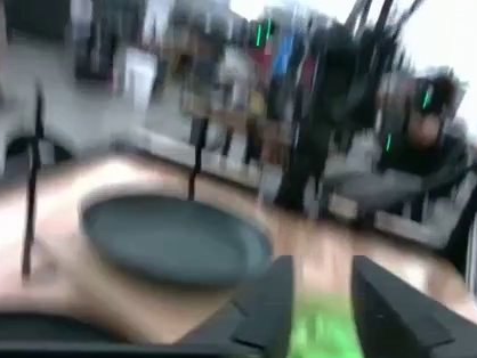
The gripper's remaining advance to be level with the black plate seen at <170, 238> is 27.8cm.
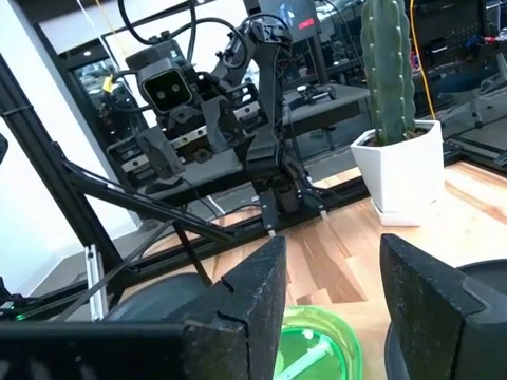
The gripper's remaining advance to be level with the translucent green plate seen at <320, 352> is 15.1cm.
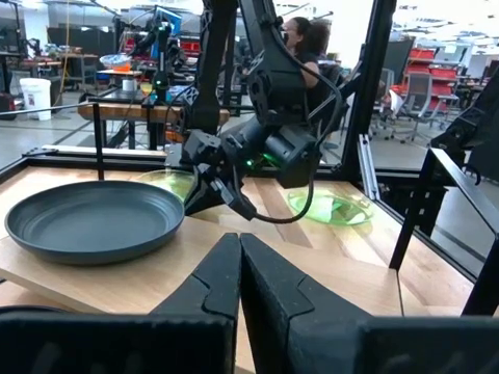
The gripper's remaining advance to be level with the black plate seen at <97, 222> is 28.8cm.
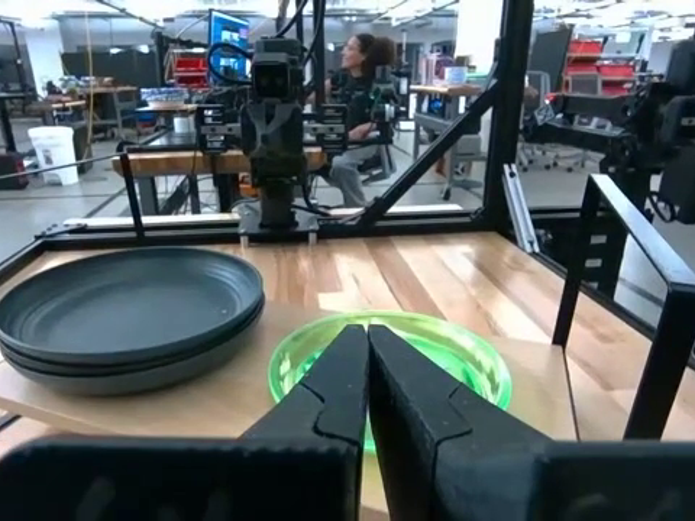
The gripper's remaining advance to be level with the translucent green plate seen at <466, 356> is 20.9cm.
